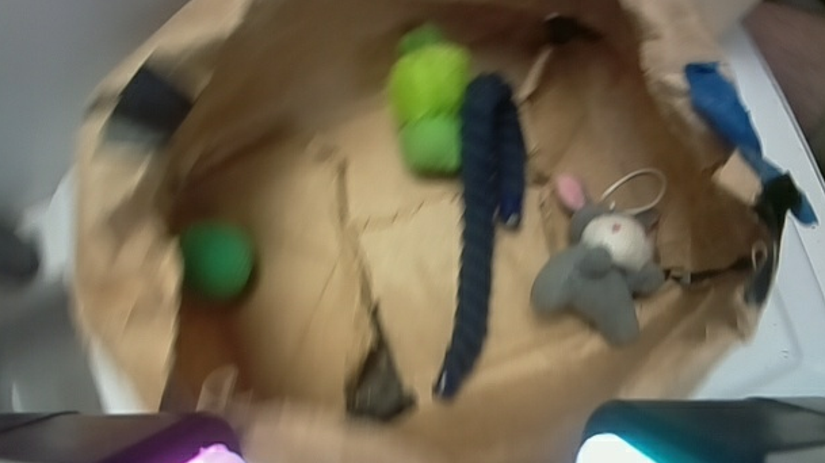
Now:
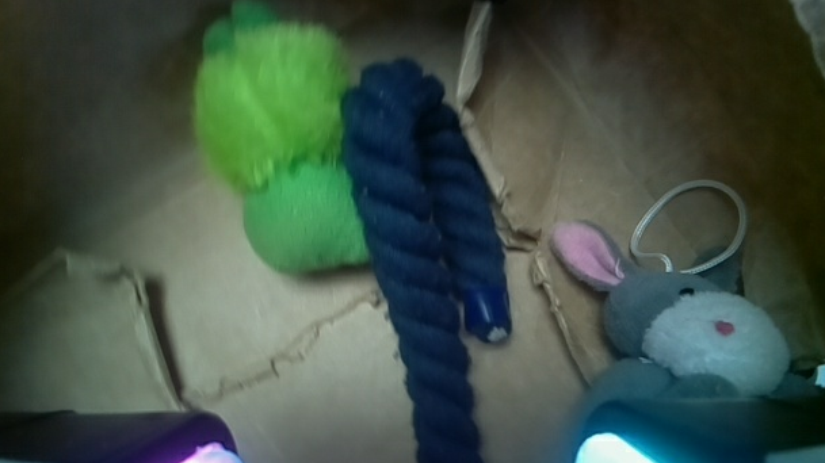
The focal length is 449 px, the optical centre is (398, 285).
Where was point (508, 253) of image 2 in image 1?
[530, 184]
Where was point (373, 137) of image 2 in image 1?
[474, 110]
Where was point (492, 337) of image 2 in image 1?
[509, 222]
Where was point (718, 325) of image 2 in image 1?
[613, 226]
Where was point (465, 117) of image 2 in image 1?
[523, 106]
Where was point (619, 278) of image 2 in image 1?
[581, 206]
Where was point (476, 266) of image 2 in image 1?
[510, 184]
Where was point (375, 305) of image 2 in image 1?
[453, 197]
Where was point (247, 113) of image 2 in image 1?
[419, 87]
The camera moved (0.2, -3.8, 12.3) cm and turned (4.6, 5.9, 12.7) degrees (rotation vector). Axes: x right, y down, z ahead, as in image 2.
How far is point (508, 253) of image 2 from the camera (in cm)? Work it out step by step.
Match in image 1: (530, 184)
Lens distortion: small
Without the rotation = (530, 184) rotated by (-4.6, -5.9, -12.7) degrees = (459, 202)
Disparity in y = 202 - 253 = -51 px
Pixels from centre = 202 - 285 = -83 px
Depth = (focal length * move down - pixels from centre * move ahead) / disparity = (449 * (-3.8) - (-83) * 12.3) / (-51) = (-1706.2 - (-1020.9)) / (-51) = -685.3 / (-51) = 13.4 cm
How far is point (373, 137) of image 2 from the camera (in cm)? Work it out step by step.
Match in image 1: (474, 110)
Lens distortion: small
Without the rotation = (474, 110) rotated by (-4.6, -5.9, -12.7) degrees = (391, 144)
Disparity in x = 391 - 373 = 18 px
Pixels from centre = 391 - 398 = -7 px
Depth = (focal length * move right - pixels from centre * move ahead) / disparity = (449 * 0.2 - (-7) * 12.3) / 18 = (89.8 - (-86.1)) / 18 = 175.9 / 18 = 9.8 cm
